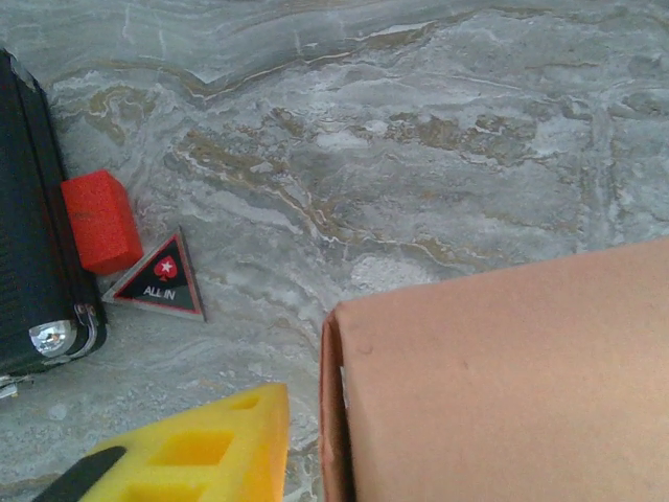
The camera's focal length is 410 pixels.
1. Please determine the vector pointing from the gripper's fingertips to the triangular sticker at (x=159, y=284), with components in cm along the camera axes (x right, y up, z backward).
(-12.2, 1.3, -18.0)
